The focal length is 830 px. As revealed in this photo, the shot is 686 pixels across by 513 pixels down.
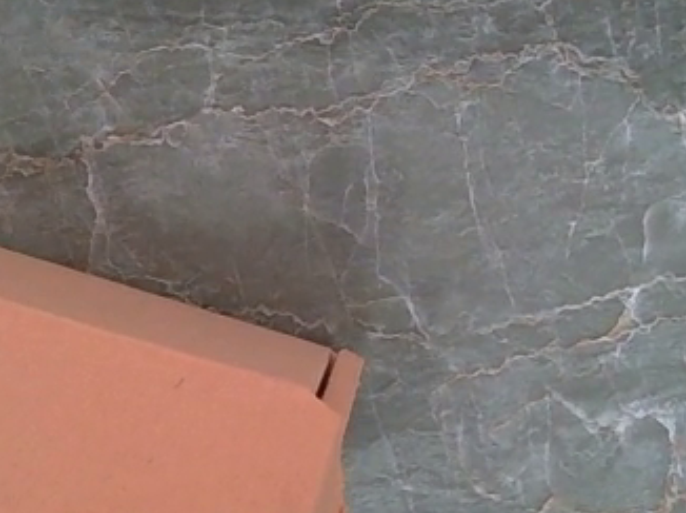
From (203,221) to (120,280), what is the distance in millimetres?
26

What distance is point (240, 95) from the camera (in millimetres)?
205

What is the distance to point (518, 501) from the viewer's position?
0.211 metres

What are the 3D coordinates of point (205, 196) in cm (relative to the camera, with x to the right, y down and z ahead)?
(-3.5, -1.5, 20.6)

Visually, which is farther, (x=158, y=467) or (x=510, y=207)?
(x=510, y=207)

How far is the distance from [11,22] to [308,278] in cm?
9.7

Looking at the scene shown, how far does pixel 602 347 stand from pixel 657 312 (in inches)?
0.62

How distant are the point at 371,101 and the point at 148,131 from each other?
5.5 centimetres

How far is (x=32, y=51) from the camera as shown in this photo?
0.204 meters

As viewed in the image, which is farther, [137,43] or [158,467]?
[137,43]

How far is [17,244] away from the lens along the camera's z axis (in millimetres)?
207

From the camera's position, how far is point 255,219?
20.6cm

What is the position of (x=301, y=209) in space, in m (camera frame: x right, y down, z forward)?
(-0.010, -0.011, 0.206)

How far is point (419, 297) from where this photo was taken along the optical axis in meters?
0.208

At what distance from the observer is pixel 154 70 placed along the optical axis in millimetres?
204

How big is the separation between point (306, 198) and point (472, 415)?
0.227 feet

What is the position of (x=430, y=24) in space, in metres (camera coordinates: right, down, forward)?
(0.021, -0.055, 0.204)

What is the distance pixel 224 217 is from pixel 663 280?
0.360ft

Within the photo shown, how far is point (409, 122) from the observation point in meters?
0.205

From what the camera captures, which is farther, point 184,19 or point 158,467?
point 184,19

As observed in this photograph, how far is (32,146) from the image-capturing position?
0.673 ft
